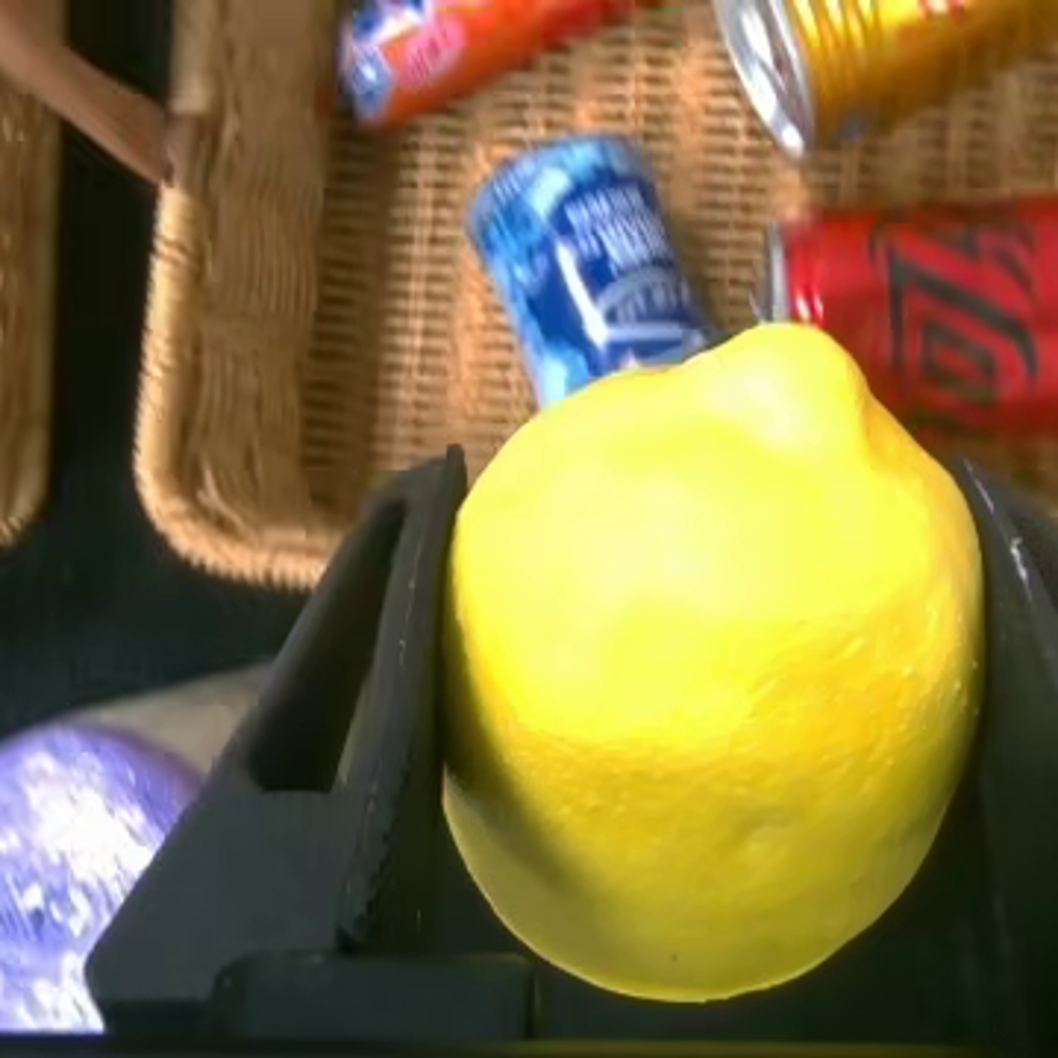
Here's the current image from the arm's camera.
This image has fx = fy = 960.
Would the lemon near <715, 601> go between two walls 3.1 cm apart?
No
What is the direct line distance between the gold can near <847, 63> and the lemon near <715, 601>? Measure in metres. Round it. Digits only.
0.16
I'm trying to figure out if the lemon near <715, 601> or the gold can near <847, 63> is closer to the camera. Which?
lemon
